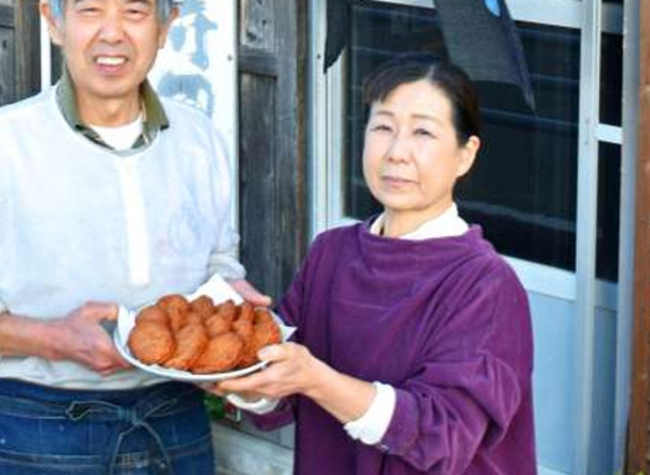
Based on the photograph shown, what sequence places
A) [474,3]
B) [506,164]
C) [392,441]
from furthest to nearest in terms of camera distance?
[506,164]
[474,3]
[392,441]

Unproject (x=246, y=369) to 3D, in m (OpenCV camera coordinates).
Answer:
(-0.14, 0.23, 3.49)

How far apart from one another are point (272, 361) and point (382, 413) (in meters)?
0.21

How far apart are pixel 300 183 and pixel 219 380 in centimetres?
294

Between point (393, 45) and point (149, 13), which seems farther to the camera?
point (393, 45)

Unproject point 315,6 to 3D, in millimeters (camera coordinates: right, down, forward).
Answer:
(-29, -732, 6285)

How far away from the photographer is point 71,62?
3832mm

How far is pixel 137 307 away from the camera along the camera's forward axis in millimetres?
3900

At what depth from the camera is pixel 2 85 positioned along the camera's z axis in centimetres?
762

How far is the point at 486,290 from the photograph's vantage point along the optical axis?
3.56m

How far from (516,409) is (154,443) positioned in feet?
2.56

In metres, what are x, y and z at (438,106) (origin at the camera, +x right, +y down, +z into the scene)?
(0.21, -0.24, 3.61)

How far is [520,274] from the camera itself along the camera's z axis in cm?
595

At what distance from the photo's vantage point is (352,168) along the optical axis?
6.44 metres

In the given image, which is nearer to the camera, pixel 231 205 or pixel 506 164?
pixel 231 205

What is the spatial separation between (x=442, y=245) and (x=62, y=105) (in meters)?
0.82

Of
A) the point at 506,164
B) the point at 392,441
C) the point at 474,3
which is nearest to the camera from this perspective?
the point at 392,441

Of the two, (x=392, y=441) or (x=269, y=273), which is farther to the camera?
(x=269, y=273)

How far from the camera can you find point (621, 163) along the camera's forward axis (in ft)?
18.0

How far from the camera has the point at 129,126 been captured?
394 centimetres

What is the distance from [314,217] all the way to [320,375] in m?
3.04

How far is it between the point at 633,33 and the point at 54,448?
6.87ft

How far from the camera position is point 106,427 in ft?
12.9
